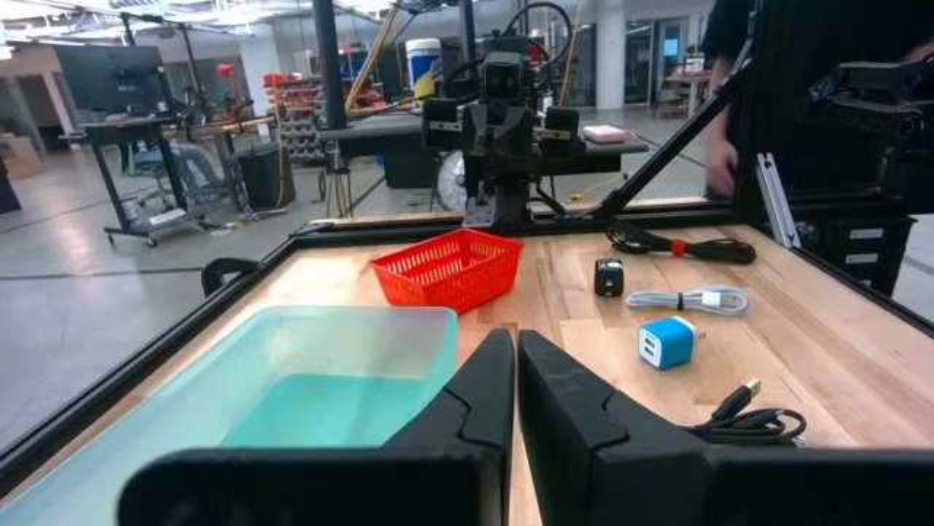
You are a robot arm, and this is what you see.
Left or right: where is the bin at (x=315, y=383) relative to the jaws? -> Left.
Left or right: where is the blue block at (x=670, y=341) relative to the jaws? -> Right.
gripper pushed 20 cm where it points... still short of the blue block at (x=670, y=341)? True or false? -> True.
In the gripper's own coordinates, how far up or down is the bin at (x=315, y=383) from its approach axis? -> Down 7.3 in.
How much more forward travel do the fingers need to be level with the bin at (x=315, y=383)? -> 10.4 in.
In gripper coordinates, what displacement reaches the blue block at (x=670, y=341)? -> Right 6.1 in, then down 5.4 in, then forward 10.0 in.
